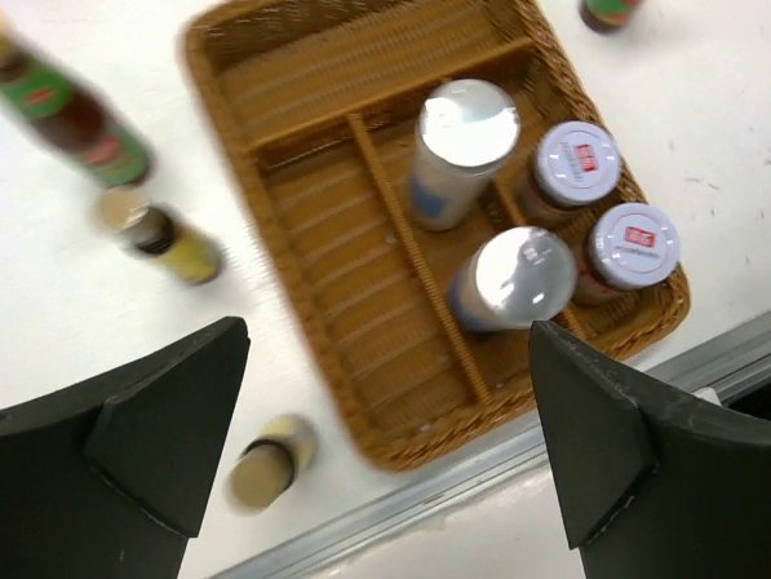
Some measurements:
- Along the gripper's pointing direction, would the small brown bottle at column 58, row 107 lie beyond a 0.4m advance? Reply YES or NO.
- NO.
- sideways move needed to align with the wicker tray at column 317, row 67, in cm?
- Left 7.7cm.
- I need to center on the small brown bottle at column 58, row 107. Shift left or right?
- Left.
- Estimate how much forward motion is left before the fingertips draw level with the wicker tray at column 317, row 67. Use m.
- 0.361m.
